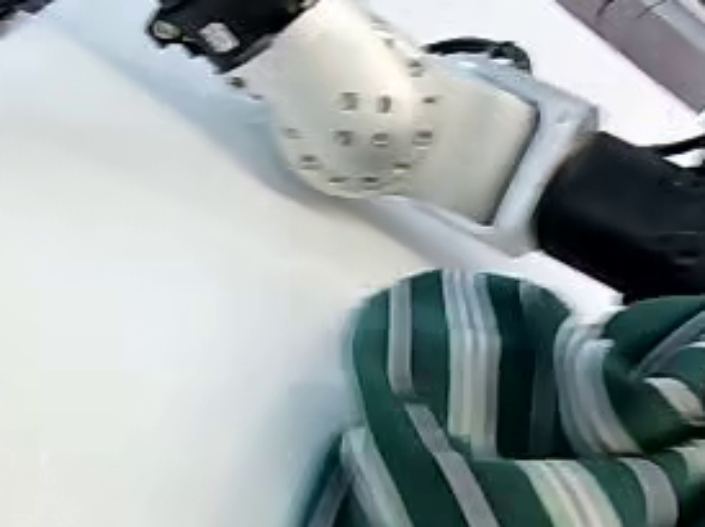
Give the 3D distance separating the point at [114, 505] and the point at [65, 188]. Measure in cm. 10.0 centimetres
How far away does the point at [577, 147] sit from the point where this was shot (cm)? 28.1 centimetres
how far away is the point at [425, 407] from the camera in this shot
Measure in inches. 8.1 inches
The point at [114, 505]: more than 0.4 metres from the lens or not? no
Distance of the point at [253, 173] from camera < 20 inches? yes
